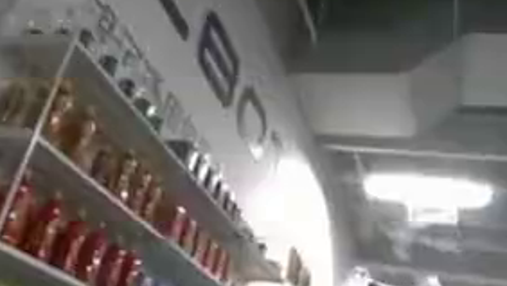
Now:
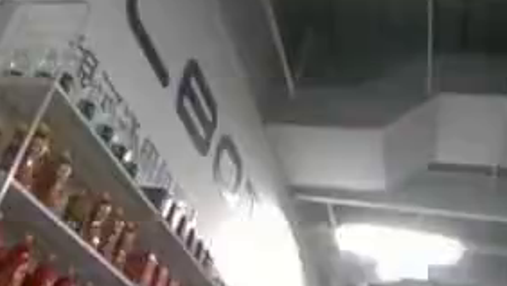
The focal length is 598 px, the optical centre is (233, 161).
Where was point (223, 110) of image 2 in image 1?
[245, 61]
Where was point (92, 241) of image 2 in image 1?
[120, 196]
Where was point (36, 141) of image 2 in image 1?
[60, 98]
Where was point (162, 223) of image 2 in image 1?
[189, 177]
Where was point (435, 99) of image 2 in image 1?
[462, 40]
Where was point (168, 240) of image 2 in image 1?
[195, 193]
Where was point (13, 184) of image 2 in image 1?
[40, 142]
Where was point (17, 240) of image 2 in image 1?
[47, 196]
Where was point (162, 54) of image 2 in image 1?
[181, 7]
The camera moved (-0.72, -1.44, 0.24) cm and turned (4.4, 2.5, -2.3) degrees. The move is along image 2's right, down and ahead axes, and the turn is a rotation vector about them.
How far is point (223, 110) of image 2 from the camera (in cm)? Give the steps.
In image 1: (245, 61)
Lens distortion: small
Corrected for the turn = (245, 61) rotated by (-4.4, -2.5, 2.3) degrees = (222, 108)
Shift in y = 108 - 110 = -2 px, too small to triangulate
Depth by eye ≈ 440.3 cm
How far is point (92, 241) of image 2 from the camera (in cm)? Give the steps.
In image 1: (120, 196)
Lens distortion: small
Corrected for the turn = (120, 196) rotated by (-4.4, -2.5, 2.3) degrees = (90, 238)
Shift in y = 238 - 241 = -3 px, too small to triangulate
Depth by eye ≈ 224.8 cm
